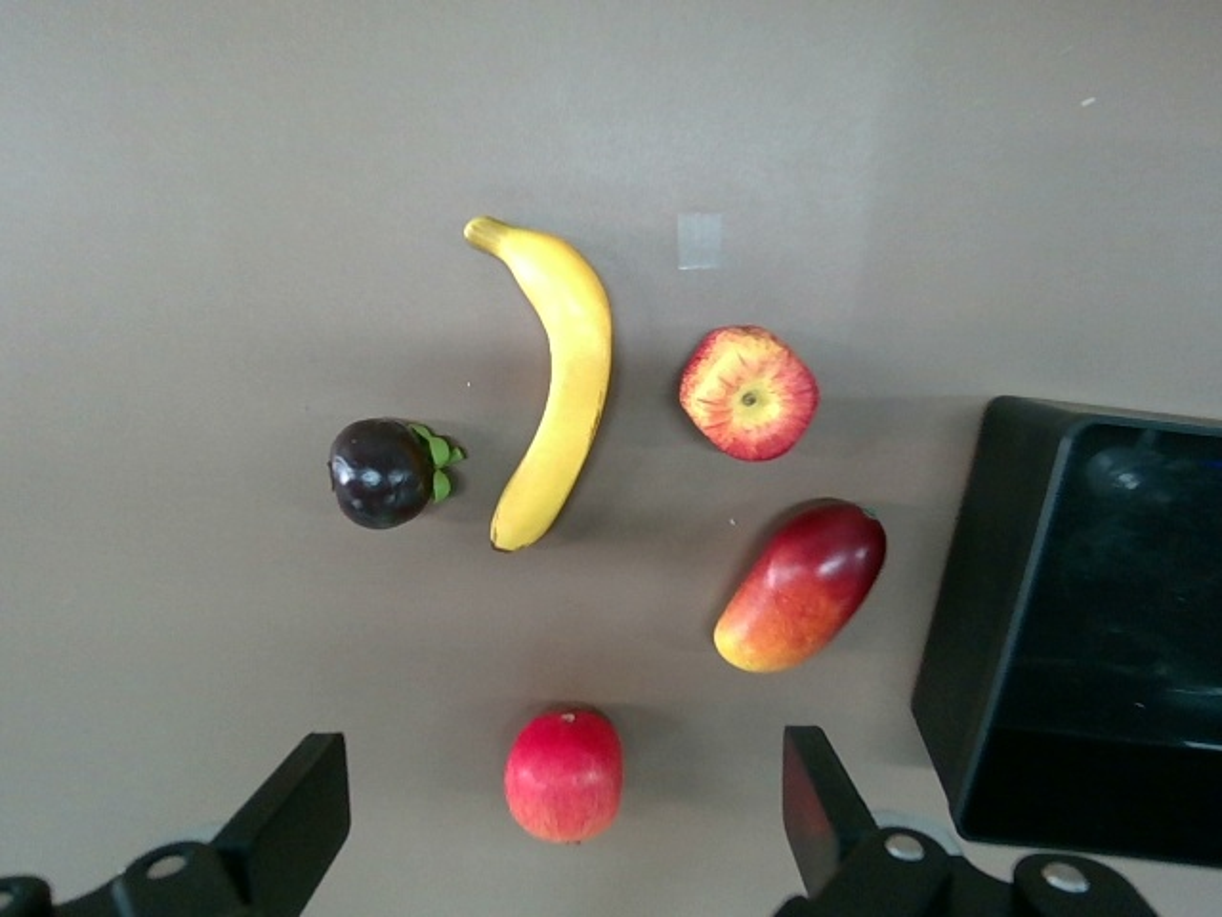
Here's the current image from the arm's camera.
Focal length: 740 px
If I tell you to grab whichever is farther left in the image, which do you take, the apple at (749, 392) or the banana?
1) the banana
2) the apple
1)

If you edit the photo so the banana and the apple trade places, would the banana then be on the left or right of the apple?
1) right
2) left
1)

